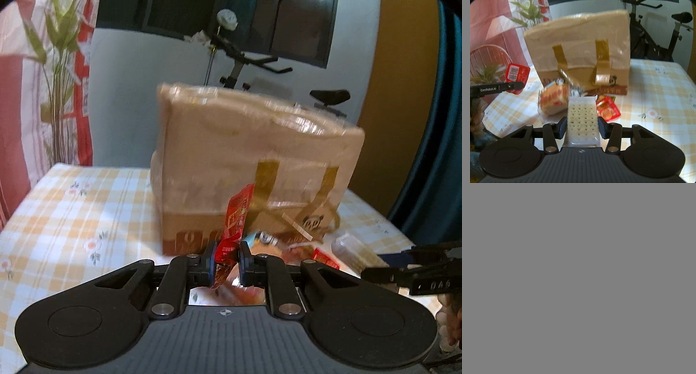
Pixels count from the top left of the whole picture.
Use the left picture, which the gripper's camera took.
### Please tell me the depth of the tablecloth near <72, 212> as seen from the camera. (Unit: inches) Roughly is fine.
about 13 inches

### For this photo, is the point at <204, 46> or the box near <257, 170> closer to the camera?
the box near <257, 170>

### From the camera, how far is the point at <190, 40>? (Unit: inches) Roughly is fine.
about 52 inches

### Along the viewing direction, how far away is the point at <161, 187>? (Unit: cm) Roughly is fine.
about 23 centimetres

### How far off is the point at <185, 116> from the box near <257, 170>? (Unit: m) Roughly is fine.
about 0.10 metres

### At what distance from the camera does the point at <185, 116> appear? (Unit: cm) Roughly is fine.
about 19 centimetres

